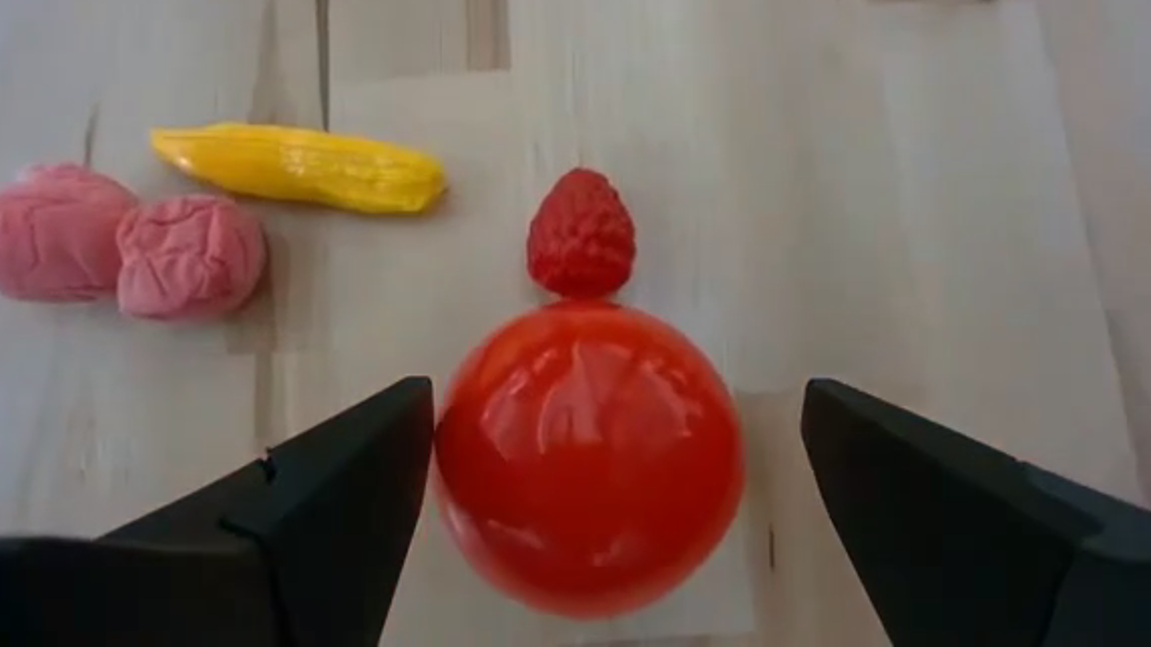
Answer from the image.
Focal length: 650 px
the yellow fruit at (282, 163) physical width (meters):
0.015
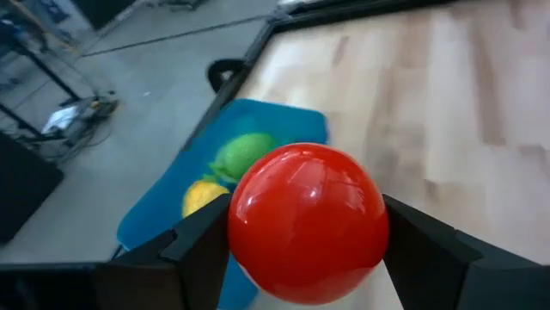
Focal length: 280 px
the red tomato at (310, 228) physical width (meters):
0.047
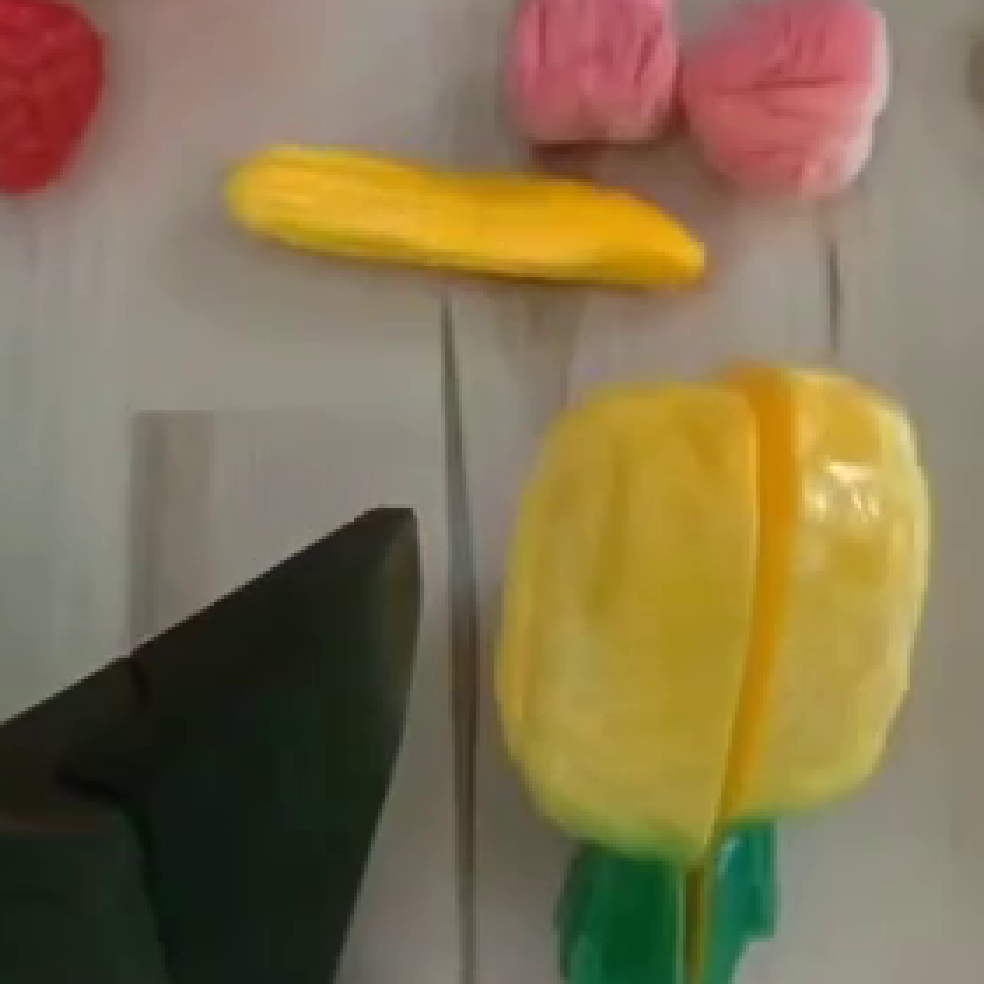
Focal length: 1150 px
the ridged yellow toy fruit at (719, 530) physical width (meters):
0.046
